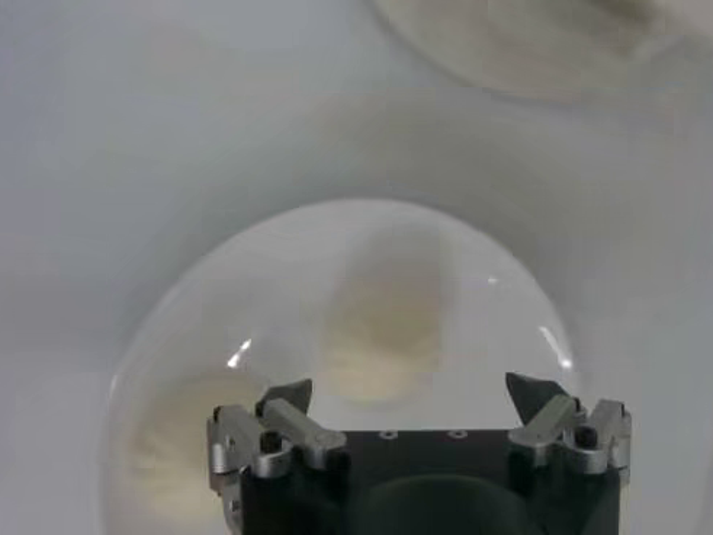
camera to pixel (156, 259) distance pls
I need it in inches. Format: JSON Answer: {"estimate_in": 11.5}
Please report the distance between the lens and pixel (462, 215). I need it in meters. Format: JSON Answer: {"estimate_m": 0.335}
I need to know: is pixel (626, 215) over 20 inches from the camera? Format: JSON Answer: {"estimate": false}
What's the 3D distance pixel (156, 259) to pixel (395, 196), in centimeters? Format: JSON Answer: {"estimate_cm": 15.5}
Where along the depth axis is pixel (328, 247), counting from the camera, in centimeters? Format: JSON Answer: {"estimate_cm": 29.4}
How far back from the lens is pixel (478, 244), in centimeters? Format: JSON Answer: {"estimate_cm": 30.8}
